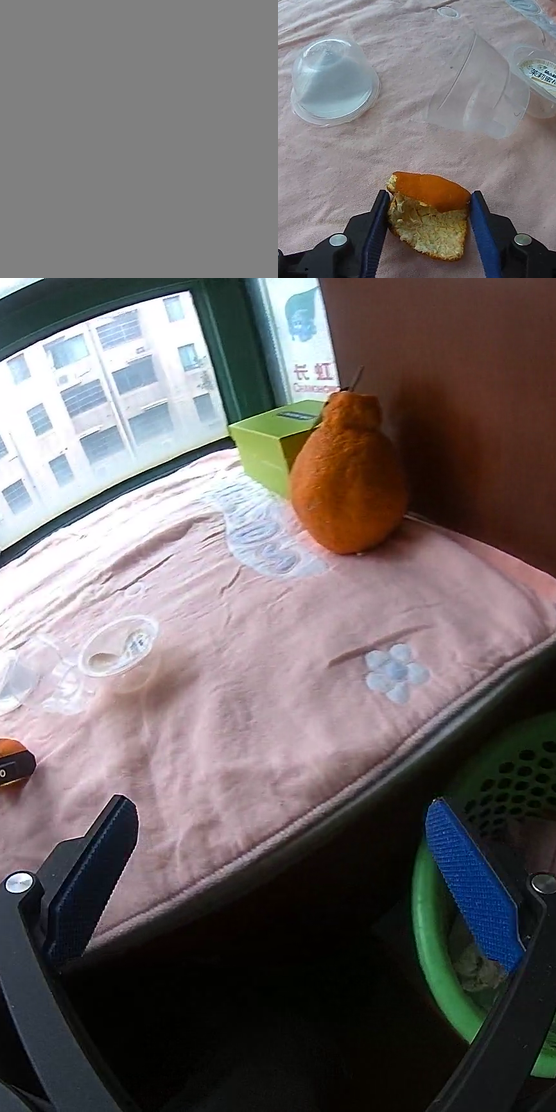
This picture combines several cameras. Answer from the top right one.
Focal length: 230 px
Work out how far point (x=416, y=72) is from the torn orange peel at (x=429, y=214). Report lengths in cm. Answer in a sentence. Measured point to point, point (x=416, y=72) and the torn orange peel at (x=429, y=214) are 11.4 centimetres apart.
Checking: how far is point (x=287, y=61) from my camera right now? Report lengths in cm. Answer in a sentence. Point (x=287, y=61) sits 17.9 centimetres from the camera.
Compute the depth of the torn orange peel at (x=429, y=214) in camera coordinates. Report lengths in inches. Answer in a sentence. Relative to the camera, the torn orange peel at (x=429, y=214) sits at a depth of 4.4 inches.
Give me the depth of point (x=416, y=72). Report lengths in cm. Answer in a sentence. The z-distance from the camera to point (x=416, y=72) is 18.1 centimetres.
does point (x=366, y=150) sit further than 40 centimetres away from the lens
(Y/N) N
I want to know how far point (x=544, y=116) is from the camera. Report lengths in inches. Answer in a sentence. Point (x=544, y=116) has a depth from the camera of 6.4 inches.
